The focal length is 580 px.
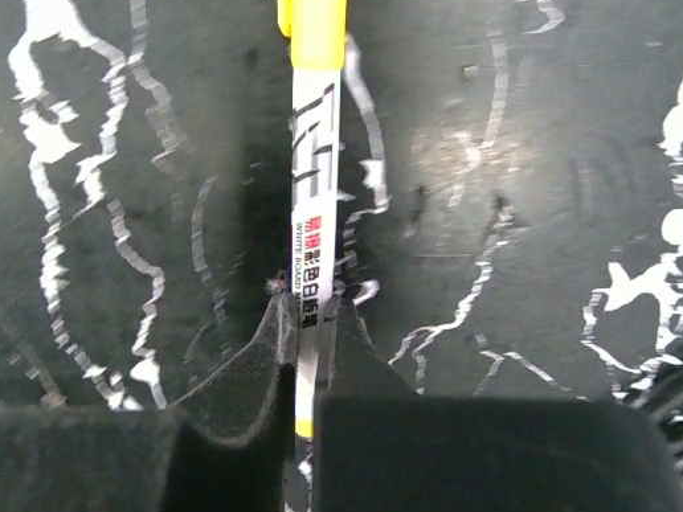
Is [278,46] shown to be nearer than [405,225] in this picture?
Yes

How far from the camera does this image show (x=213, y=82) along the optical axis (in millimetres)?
128

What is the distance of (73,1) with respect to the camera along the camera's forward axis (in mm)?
120

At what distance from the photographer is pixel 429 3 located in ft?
0.40

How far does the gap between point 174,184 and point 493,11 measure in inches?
3.28

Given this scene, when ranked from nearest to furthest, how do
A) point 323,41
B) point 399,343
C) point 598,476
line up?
point 598,476, point 323,41, point 399,343

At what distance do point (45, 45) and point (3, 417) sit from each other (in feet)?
0.38

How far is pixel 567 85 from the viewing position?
0.13 metres

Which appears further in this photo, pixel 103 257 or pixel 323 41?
pixel 103 257

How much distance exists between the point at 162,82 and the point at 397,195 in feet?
0.20

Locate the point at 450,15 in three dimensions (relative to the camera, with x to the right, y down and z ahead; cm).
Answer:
(2.3, -5.2, 12.1)

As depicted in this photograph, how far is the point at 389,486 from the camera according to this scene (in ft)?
0.11

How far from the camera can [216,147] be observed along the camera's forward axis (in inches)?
5.32

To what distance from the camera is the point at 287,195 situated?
0.462 feet

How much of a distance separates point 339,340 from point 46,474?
0.08 metres

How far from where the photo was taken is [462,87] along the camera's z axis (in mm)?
128

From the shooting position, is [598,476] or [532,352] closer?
[598,476]

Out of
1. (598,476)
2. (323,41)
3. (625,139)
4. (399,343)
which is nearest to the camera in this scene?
(598,476)

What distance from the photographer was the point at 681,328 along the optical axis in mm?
159

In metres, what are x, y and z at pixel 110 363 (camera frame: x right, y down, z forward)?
(-0.066, 0.031, 0.165)

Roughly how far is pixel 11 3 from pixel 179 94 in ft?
0.13

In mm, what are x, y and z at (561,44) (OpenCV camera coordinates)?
(48, -47, 124)

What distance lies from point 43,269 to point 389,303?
92 mm
